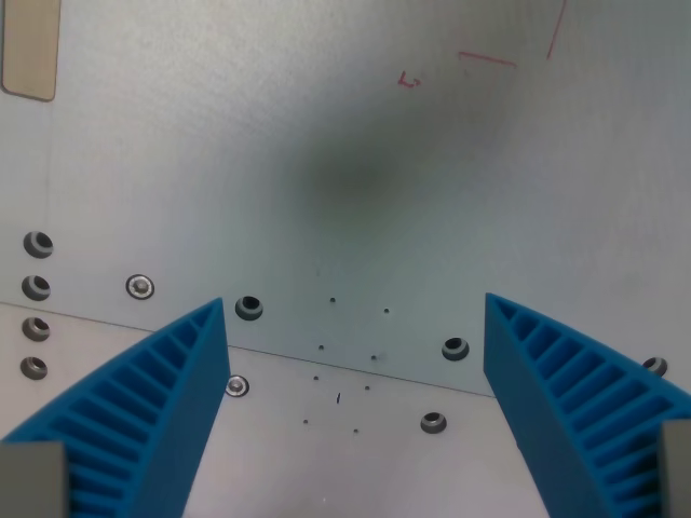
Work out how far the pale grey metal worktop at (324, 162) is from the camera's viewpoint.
Around 38.4 centimeters
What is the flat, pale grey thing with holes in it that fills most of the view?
A metal work surface
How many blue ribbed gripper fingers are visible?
There are two blue ribbed gripper fingers.
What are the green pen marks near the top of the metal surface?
The marks are red, not green.
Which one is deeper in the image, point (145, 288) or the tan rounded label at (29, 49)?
Point (145, 288)
